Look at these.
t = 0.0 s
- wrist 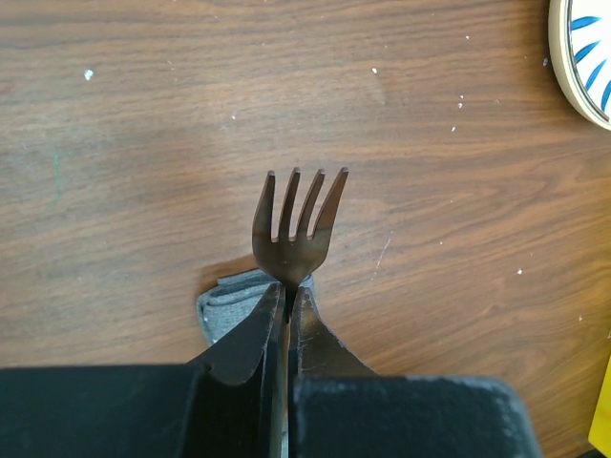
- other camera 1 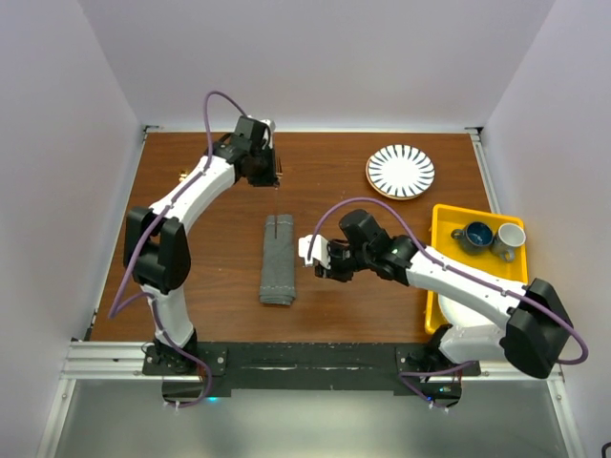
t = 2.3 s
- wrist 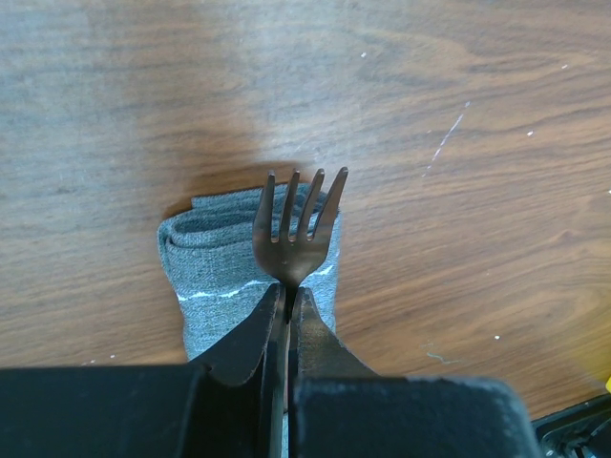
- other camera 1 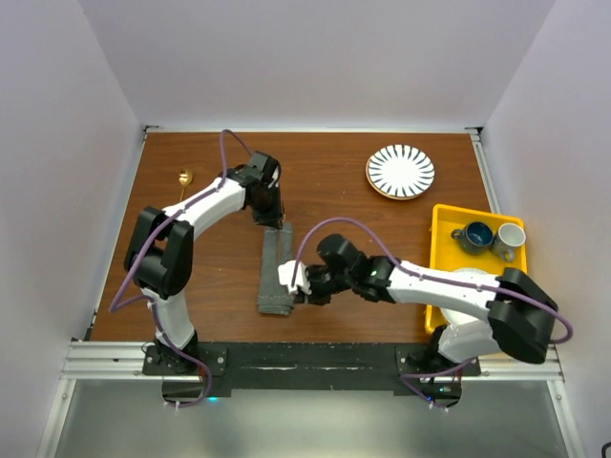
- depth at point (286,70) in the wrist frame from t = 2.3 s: 16.0 cm
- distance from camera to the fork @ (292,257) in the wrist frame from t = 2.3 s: 13.8 cm
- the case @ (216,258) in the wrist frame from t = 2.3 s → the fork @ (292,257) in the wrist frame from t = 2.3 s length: 4.8 cm
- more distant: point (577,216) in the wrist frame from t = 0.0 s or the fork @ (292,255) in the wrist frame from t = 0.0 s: Point (577,216) in the wrist frame from t = 0.0 s
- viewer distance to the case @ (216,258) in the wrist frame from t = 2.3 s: 16.9 cm
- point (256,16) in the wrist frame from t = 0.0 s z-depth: 24.3 cm
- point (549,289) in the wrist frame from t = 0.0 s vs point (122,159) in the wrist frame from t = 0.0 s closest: Point (122,159) in the wrist frame from t = 0.0 s
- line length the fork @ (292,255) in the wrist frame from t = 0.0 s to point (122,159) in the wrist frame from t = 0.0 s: 16.1 cm
